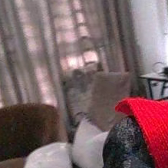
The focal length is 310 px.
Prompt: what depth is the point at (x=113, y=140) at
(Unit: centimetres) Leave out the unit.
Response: 7.4

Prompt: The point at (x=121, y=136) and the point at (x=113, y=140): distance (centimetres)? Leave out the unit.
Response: 0.3

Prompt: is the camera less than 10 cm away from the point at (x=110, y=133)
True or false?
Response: True

